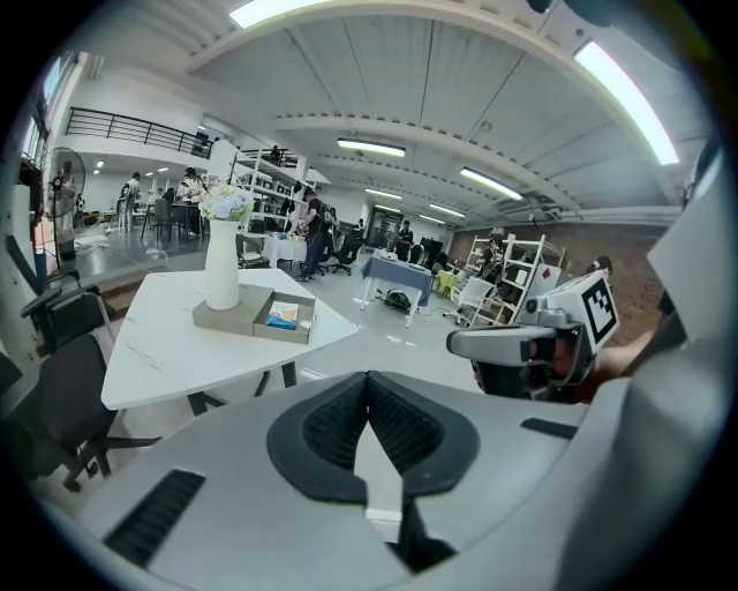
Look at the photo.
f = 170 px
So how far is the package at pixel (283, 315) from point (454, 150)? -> roughly 10.4 ft
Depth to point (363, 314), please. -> About 7.9 ft.
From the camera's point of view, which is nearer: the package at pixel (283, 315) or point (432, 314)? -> The package at pixel (283, 315) is in front.
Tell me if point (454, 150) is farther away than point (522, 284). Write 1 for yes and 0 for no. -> 0
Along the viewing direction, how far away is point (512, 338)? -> It's about 0.4 ft away.
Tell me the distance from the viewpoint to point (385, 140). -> Its depth is about 8.4 ft.
